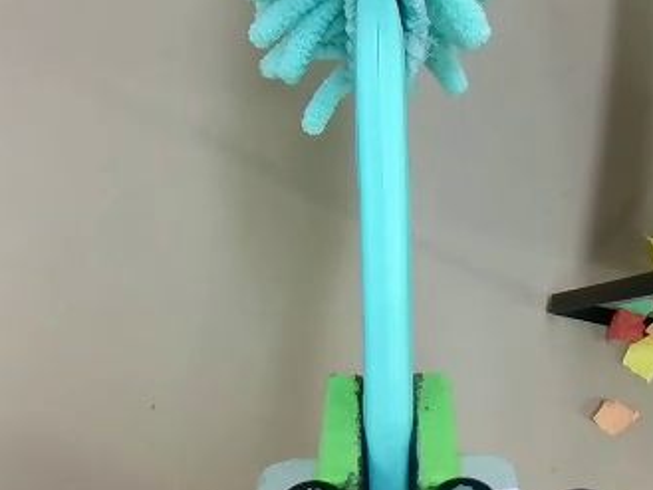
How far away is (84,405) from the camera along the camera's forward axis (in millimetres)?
392

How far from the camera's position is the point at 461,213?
1.392 feet

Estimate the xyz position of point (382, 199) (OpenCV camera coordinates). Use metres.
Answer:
(0.010, -0.009, 0.134)

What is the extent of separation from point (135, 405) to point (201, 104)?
18.3cm

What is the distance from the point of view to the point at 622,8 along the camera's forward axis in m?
0.454

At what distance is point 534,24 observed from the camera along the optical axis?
0.446 metres

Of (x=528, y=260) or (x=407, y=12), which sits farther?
(x=528, y=260)

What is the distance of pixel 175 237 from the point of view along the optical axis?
1.344ft

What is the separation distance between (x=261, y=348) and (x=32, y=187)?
168 millimetres

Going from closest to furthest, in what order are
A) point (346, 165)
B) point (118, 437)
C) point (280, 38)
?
point (280, 38) < point (118, 437) < point (346, 165)

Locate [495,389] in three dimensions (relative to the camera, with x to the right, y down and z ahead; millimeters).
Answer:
(100, 87, 411)

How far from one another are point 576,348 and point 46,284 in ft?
1.052

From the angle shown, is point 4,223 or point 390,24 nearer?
point 390,24

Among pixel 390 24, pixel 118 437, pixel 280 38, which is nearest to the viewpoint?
pixel 390 24

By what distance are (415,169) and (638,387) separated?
0.198 m

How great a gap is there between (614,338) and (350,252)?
0.173 m

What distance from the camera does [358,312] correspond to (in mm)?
411

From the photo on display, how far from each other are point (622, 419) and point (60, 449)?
339 millimetres

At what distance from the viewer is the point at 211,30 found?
429 mm

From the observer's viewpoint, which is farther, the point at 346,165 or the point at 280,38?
the point at 346,165

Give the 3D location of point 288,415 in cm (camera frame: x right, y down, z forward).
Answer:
(-2.2, 9.8, 40.1)

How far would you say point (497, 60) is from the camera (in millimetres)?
440

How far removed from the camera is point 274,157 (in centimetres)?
42.0
